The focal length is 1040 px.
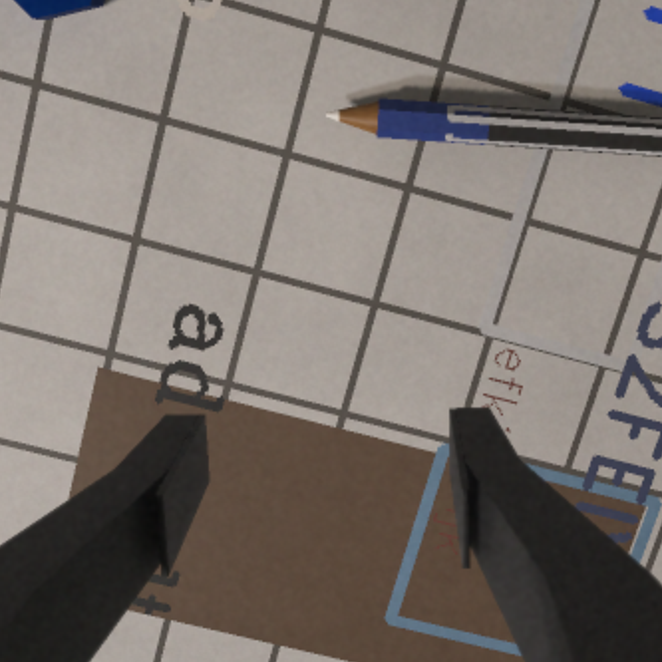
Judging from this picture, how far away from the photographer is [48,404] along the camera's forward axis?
23.0cm

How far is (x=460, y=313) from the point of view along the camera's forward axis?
22.0 cm

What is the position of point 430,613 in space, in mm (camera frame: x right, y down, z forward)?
(23, 65, 241)

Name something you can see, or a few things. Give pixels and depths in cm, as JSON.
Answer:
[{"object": "pencil", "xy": [657, 136], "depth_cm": 20.1}]

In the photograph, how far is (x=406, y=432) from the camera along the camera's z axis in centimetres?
22.9

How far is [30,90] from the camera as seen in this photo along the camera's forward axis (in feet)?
0.692

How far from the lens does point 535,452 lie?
0.750 ft

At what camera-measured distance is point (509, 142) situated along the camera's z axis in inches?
8.02

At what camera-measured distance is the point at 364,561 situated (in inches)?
9.37

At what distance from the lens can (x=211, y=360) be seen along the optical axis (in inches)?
8.88
